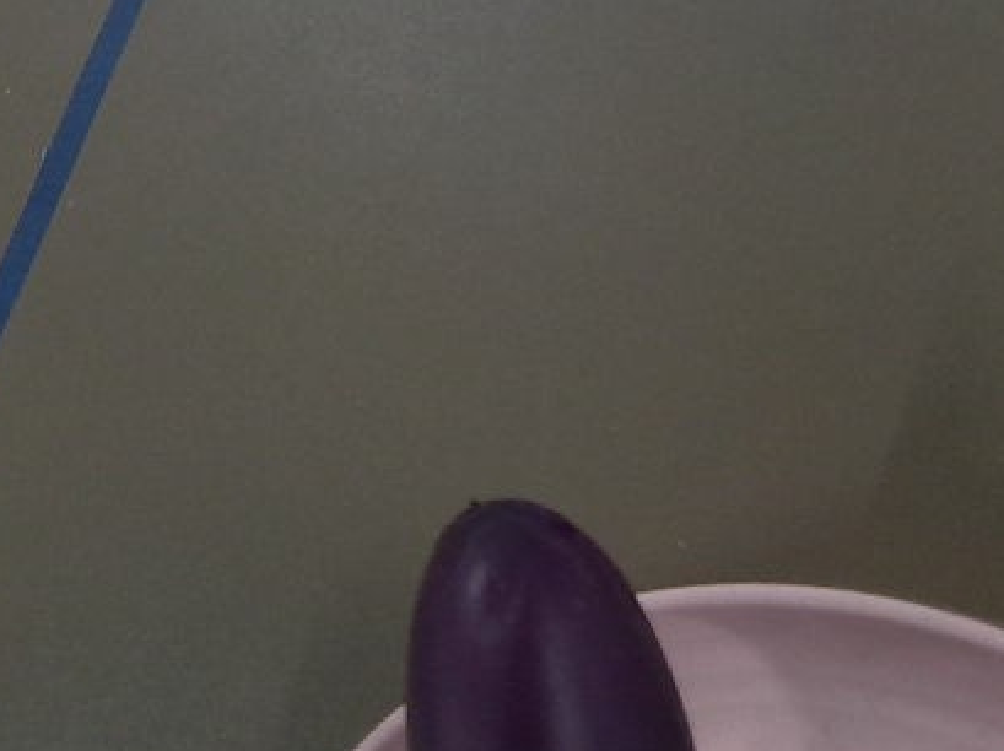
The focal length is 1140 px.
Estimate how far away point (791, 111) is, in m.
0.222
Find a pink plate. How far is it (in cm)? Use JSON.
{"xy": [838, 703], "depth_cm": 18.4}
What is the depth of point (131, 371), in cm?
27.2
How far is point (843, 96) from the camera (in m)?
0.218
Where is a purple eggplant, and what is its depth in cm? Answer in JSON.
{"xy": [543, 708], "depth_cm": 14.4}
